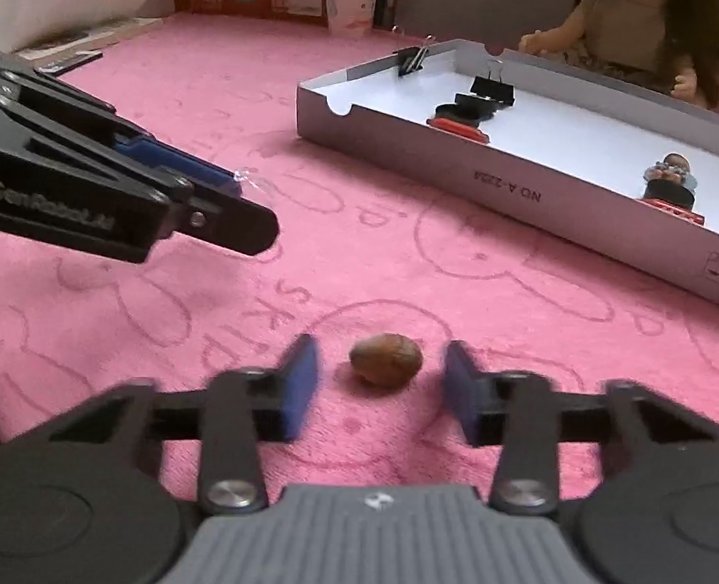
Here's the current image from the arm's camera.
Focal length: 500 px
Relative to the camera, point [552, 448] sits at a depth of 7.0 centimetres.
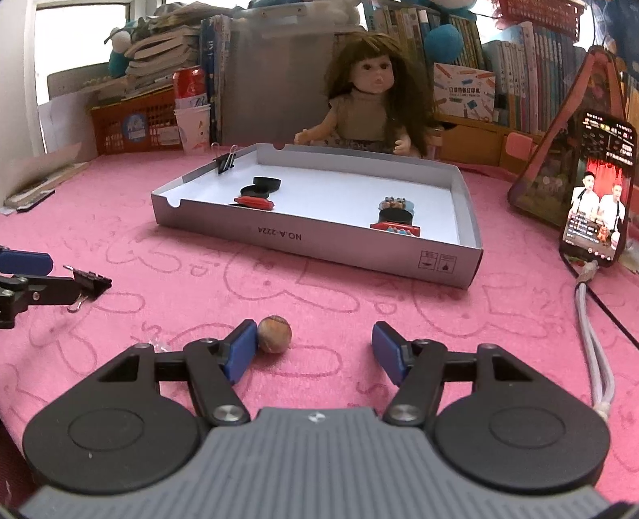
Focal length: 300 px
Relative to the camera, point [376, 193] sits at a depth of 35.8 centimetres.
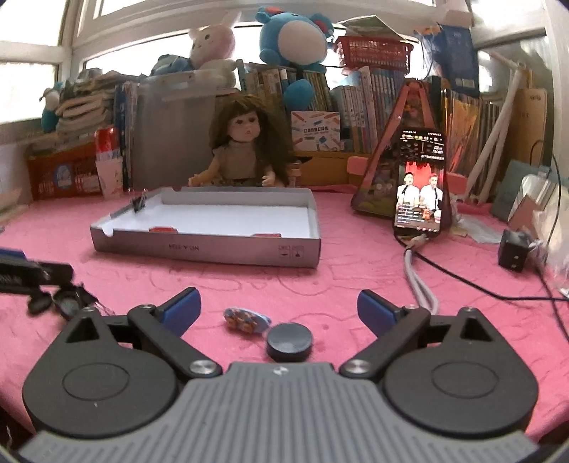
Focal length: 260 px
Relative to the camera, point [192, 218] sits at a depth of 42.8 centimetres.
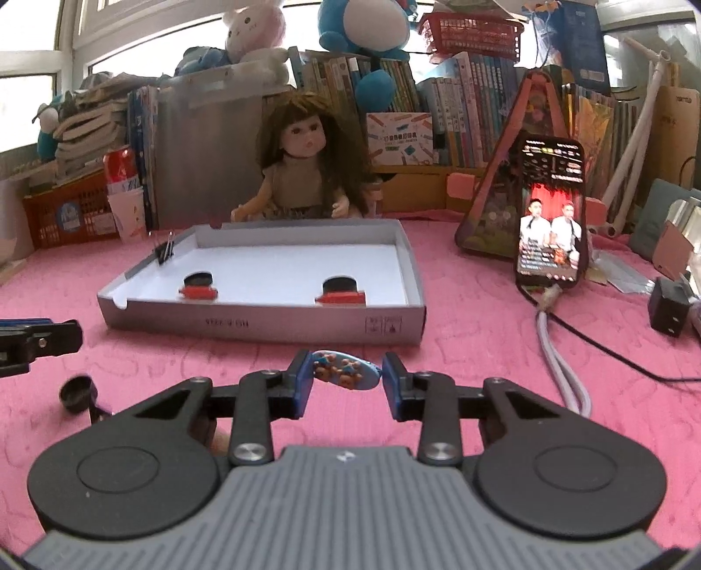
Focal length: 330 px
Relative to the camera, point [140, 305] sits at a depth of 24.5 centimetres.
